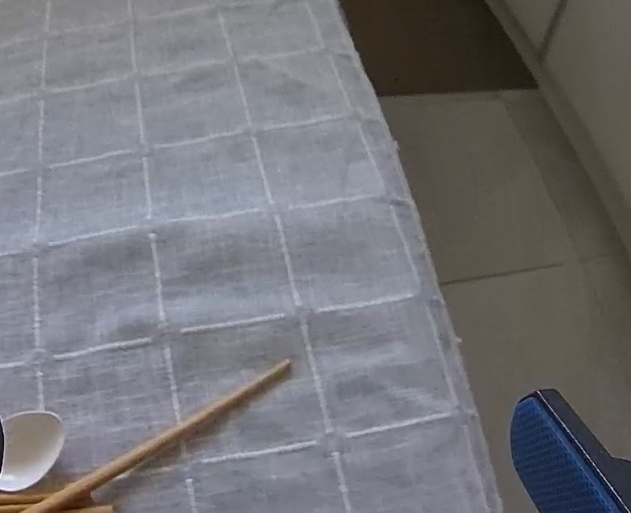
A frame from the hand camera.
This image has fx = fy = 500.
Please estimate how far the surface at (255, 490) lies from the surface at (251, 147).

212 mm.

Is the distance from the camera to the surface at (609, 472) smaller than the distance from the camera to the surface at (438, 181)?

Yes.

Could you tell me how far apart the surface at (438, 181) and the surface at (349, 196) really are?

472 mm.

